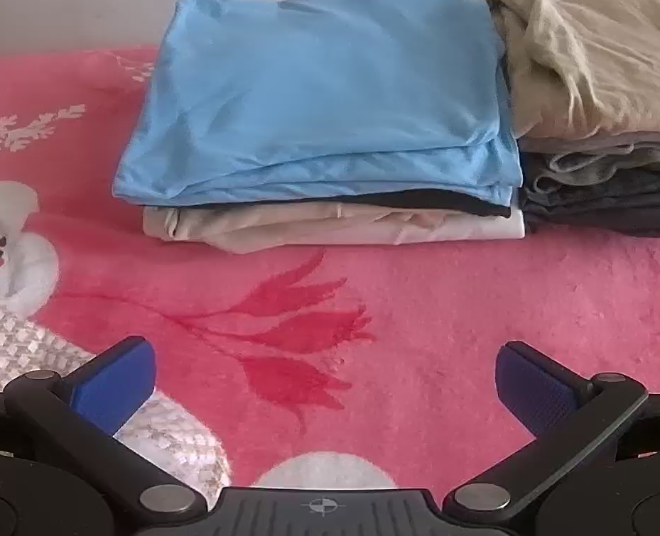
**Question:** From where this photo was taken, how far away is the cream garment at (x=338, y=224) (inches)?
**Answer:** 15.4

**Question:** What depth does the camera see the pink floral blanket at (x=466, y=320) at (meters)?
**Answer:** 0.391

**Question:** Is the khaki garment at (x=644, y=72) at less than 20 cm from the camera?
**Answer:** No.

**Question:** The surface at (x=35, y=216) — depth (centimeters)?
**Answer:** 44.0

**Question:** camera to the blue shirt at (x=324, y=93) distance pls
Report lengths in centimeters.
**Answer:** 38.1

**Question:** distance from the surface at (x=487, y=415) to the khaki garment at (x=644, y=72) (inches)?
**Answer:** 12.0

